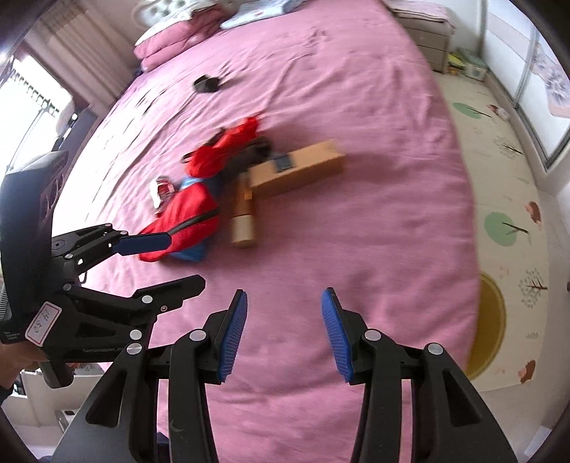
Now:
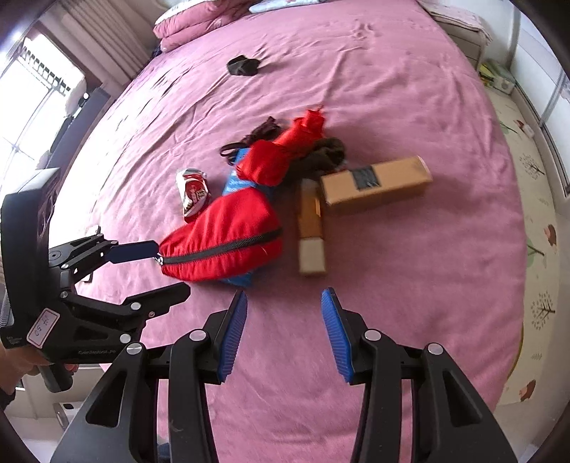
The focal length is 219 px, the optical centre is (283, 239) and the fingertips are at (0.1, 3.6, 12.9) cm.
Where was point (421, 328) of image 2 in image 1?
[345, 288]
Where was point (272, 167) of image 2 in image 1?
[210, 165]
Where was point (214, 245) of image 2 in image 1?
[169, 229]
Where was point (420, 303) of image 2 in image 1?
[341, 263]
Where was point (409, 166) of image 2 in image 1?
[322, 148]
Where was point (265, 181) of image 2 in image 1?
[204, 176]
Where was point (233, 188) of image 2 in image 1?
[186, 185]
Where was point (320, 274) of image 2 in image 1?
[250, 243]
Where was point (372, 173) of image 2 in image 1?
[289, 158]
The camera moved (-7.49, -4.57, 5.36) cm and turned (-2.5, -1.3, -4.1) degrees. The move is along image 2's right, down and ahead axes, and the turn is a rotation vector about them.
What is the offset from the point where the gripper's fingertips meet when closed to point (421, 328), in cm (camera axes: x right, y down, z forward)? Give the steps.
Match in image 1: (345, 288)
Lens distortion: too large to triangulate
Depth ≈ 18.4 cm
Right of the camera ≈ 14.7 cm
Down from the camera ≈ 9.5 cm
From the fingertips = (right, down, depth) − fingertips = (14.7, 9.5, 18.4) − (0.1, 3.6, 12.9) = (14.6, 5.9, 5.5) cm
Would the fingertips close on that exact spot? no
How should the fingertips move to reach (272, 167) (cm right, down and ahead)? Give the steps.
Match in image 1: (210, 165)
Lens distortion: too large to triangulate
Depth ≈ 21.0 cm
Right of the camera ≈ -1.1 cm
Down from the camera ≈ -7.2 cm
From the fingertips = (right, down, depth) − fingertips = (-1.1, -7.2, 21.0) − (0.1, 3.6, 12.9) = (-1.2, -10.8, 8.1) cm
Would the fingertips close on that exact spot? no
